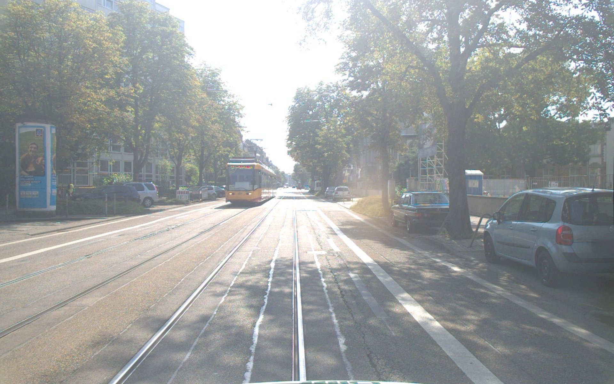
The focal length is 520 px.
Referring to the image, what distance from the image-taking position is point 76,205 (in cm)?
2548

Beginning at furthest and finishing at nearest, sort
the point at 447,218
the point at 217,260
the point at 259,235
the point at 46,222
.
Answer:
the point at 46,222, the point at 447,218, the point at 259,235, the point at 217,260

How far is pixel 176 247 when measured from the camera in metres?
12.3

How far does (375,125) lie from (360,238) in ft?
44.4

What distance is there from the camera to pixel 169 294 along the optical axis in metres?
7.11

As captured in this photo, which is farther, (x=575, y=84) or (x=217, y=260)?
(x=575, y=84)

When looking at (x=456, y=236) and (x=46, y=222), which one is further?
(x=46, y=222)

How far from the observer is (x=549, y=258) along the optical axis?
8705 millimetres

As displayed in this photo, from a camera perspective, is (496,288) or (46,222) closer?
(496,288)

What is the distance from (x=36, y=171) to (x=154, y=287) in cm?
1733

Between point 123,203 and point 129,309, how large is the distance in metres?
22.8

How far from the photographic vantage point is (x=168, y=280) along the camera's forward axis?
8104 mm

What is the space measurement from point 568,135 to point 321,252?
47471mm

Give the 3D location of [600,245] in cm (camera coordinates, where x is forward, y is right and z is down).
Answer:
(821, 458, 86)

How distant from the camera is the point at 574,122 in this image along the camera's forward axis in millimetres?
47463

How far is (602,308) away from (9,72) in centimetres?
2514

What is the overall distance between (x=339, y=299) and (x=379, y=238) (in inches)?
334

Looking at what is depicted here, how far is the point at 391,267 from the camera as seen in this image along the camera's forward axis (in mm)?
9588

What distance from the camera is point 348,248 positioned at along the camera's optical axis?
12444mm

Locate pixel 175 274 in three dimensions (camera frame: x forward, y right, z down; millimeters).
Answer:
(8729, -2318, 1376)

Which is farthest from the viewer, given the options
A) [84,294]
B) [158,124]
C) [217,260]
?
[158,124]

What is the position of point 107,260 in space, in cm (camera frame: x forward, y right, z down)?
(1016, -402, 133)

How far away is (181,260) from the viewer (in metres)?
10.2
